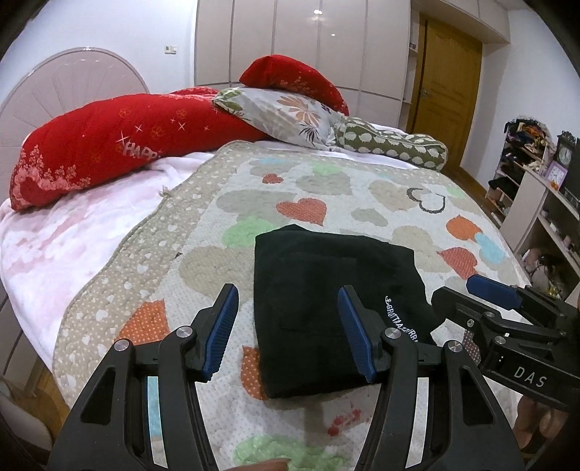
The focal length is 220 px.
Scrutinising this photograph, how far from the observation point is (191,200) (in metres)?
0.388

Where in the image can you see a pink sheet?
[65,246]

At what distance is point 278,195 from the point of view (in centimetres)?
42.9

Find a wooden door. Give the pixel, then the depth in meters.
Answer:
(450,83), 1.651 meters

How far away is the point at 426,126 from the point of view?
82.15 inches

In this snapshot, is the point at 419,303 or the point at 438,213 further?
the point at 438,213

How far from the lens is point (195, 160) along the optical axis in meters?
0.543

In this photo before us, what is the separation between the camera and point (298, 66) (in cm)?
64.2

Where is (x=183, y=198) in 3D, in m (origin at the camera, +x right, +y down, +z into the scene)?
(-0.196, -0.074, 0.388)

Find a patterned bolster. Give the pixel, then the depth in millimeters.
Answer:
(392, 145), 639 millimeters

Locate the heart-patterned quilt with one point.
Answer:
(290, 196)

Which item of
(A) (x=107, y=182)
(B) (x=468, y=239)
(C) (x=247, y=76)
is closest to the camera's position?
(B) (x=468, y=239)

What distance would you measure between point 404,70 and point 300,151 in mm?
1857

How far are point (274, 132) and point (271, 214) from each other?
412 millimetres

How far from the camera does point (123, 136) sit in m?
0.435

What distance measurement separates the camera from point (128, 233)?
28.9cm

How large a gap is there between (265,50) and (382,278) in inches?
89.80

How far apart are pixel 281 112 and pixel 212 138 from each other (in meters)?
0.227

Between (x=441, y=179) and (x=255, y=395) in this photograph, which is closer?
(x=255, y=395)

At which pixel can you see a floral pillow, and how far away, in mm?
(286, 116), 624 mm

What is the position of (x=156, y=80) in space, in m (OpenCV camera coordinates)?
(-0.945, -1.139, 1.110)

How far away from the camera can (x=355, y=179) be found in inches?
19.53
